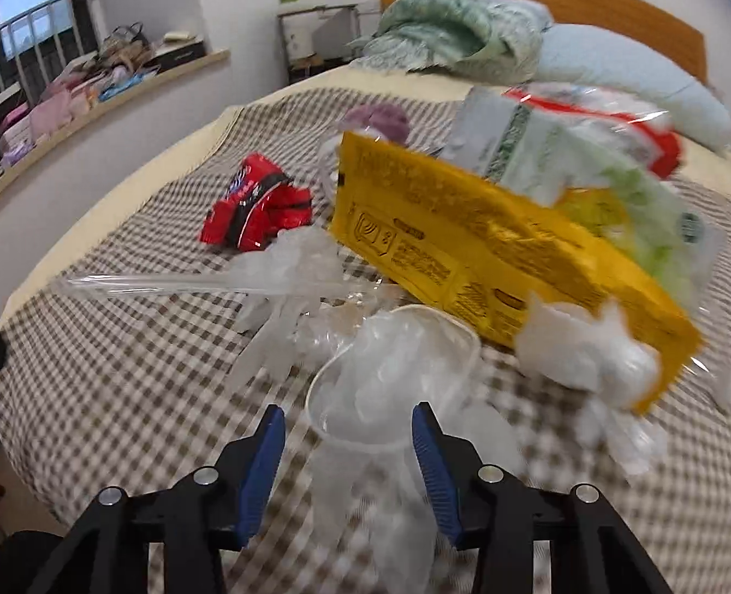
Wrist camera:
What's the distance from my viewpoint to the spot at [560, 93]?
It's roughly 7.1 inches from the lens.

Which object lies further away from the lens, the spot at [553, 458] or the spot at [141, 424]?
The spot at [141, 424] sits farther back.

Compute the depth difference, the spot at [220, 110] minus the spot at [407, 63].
Depth difference is 18.5 inches.

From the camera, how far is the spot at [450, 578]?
Looks like 4.0 inches.

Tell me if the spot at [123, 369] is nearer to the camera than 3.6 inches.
no

